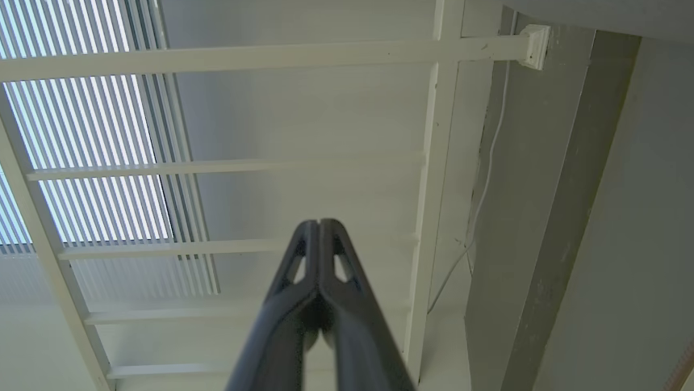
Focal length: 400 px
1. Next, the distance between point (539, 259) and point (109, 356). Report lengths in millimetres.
About 1163 millimetres.
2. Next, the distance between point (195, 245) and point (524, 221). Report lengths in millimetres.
About 712 millimetres.
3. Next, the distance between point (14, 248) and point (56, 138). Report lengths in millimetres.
About 545 millimetres.
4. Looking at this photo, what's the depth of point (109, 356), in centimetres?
About 109.0 centimetres.
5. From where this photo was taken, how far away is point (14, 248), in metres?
About 1.106 metres.
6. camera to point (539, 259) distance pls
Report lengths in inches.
About 30.6 inches.
